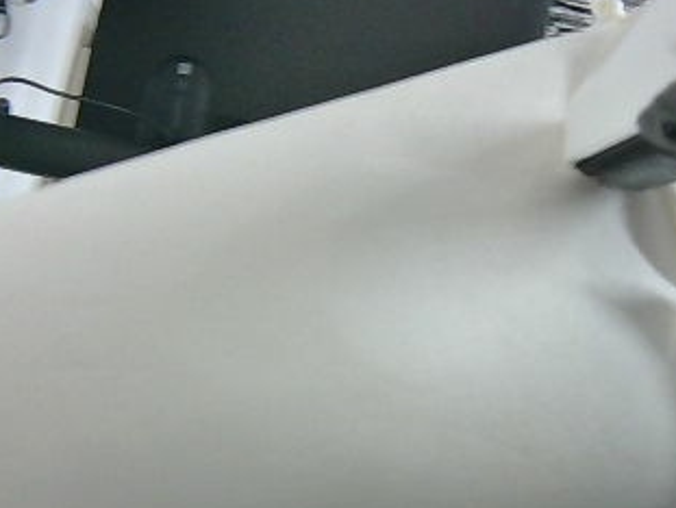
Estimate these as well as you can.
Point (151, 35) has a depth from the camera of seventy-four centimetres.
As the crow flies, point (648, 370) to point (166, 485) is six centimetres.
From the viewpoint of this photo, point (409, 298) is twelve centimetres away.
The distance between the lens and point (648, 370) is eleven centimetres.
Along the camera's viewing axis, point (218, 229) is thirteen centimetres out.
